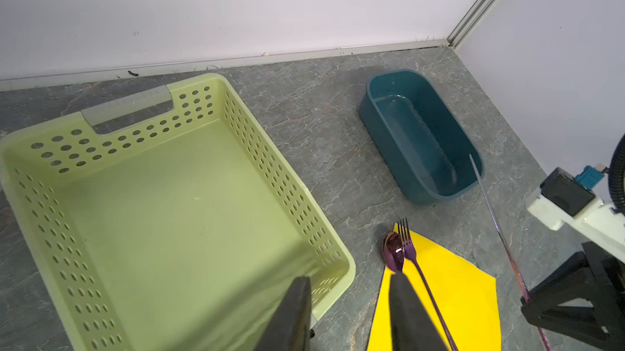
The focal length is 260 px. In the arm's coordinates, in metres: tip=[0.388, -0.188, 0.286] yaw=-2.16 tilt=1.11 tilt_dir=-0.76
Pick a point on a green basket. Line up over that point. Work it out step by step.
Green basket: at (173, 222)
Where the gripper would land: (265, 327)
Error right in the picture: about -0.125 m
Error up in the picture: about 0.098 m
Picture right, in the arm's axes = (cos(yaw), sin(yaw)) = (cos(-2.16), sin(-2.16)) = (-0.556, -0.831)
Picture up, in the arm's axes = (-sin(yaw), cos(yaw)) = (0.831, -0.556)
Move = error right * picture right + error up * picture up = -0.125 * (-0.556, -0.831) + 0.098 * (0.831, -0.556) = (0.151, 0.049) m
Target = tip + move = (0.388, -0.188) + (0.151, 0.049) = (0.539, -0.139) m
Distance to move = sqrt(0.151^2 + 0.049^2) = 0.159 m
Lined up already (within 0.02 m)? 0.159 >= 0.02, so no
